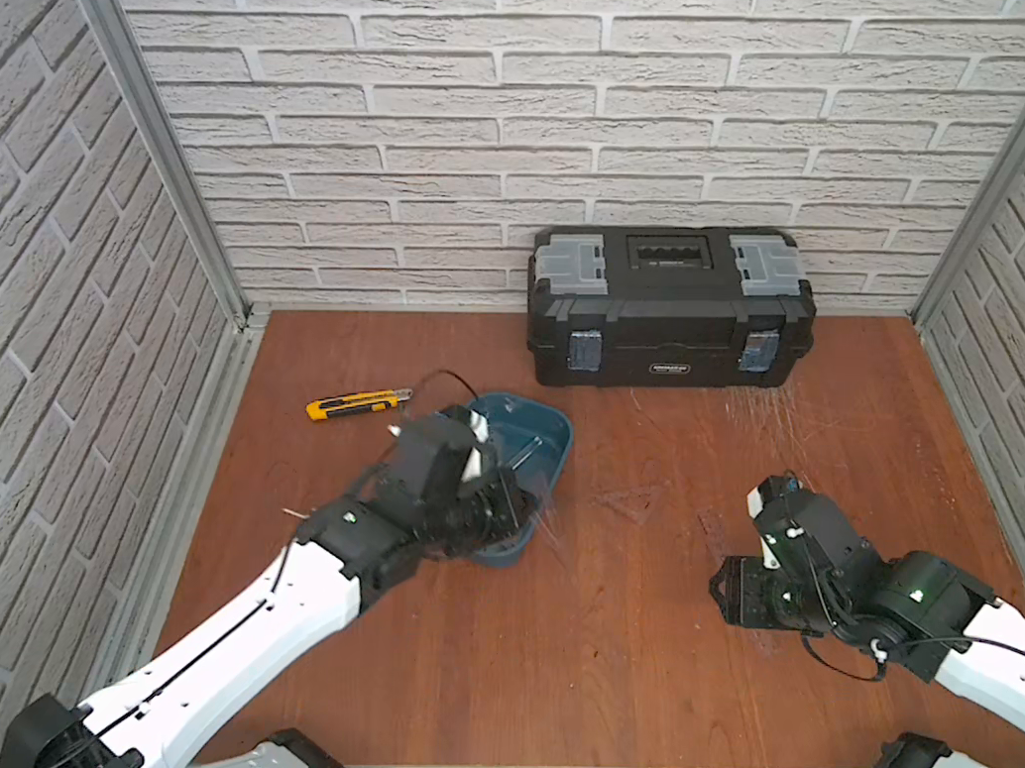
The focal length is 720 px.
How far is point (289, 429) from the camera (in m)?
1.077
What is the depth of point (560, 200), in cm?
110.4
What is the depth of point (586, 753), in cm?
80.0
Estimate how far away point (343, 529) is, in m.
0.564
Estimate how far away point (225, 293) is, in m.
1.220
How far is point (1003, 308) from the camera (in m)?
1.063
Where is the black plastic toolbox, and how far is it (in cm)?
(609, 306), 100.2 cm
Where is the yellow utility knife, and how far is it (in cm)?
(376, 400), 109.3 cm
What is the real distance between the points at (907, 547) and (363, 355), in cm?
85.2
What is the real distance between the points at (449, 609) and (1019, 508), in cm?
81.2
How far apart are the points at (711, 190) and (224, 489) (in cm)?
83.7
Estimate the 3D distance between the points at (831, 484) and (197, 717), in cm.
85.7
